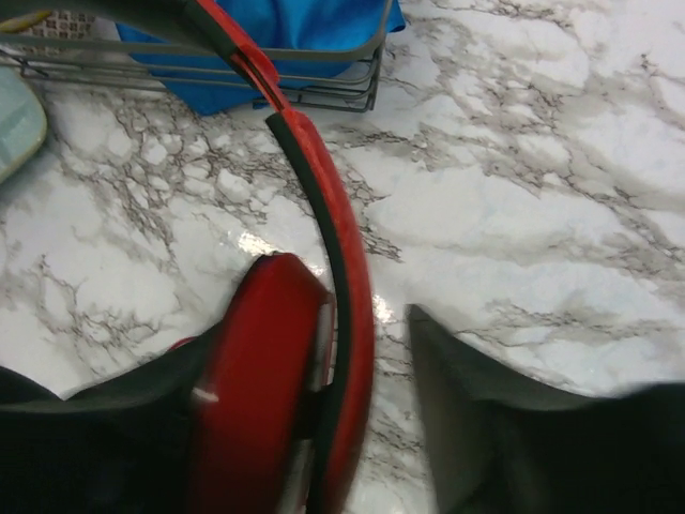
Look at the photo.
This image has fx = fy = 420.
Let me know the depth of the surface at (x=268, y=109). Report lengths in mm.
392
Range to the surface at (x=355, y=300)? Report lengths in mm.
107
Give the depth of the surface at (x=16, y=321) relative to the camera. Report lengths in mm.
389
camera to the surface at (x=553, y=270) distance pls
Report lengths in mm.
320
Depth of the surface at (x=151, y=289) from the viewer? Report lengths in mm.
373
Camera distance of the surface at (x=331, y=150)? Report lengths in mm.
372
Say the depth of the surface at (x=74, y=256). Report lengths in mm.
394
